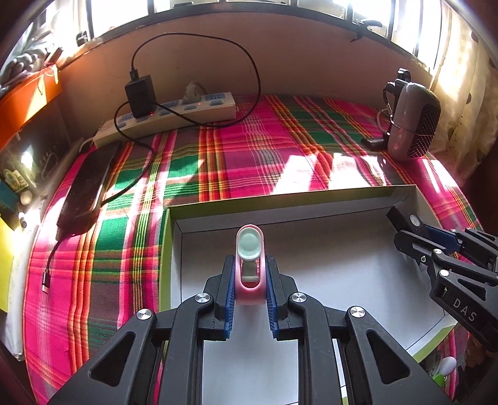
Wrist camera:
Prompt: The box at (331, 239) vs the pink clip, which is nearer the lens?
Response: The pink clip.

Prompt: Which object, the white power strip or the dark phone, has more distance to the camera?
Response: The white power strip.

Prompt: How broad is the pink clip?
Response: Approx. 17 mm.

